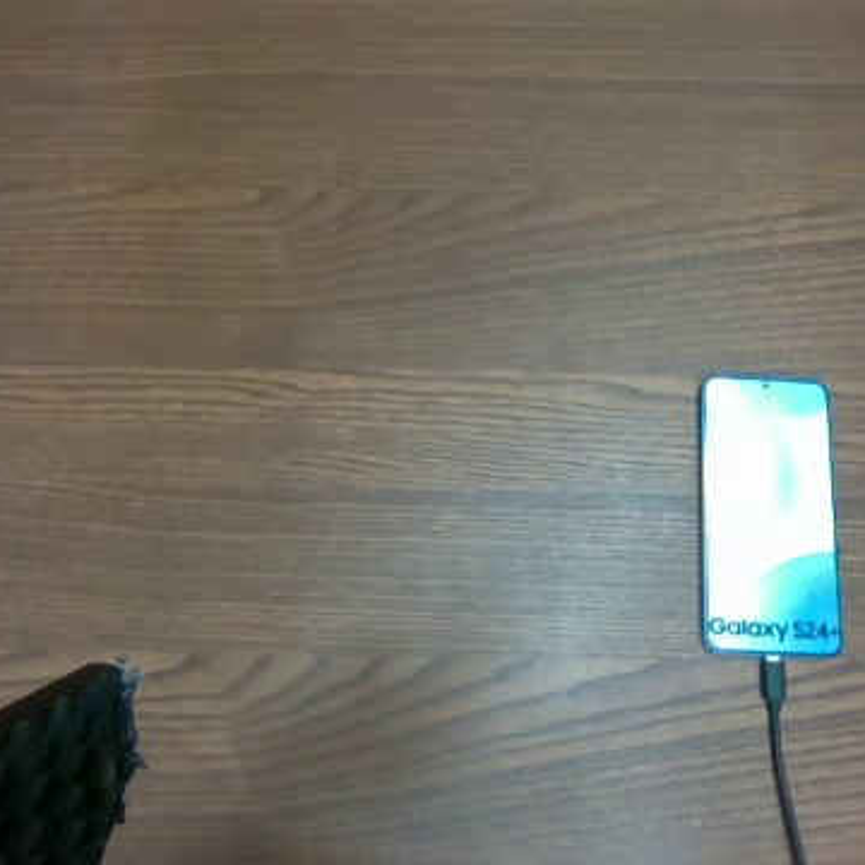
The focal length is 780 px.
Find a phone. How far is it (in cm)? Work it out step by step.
Location: (767, 448)
Edges: (769, 377), (772, 654)
Size in the image = √((772 - 769)² + (654 - 377)²) = 277 px
Real size ≈ 15.9 cm
Depth = focal length · real size / size in the image = 780 · 15.9 / 277 = 44.8 cm
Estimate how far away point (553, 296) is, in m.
0.483
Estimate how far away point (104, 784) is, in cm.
8.8
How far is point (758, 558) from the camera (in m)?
0.438
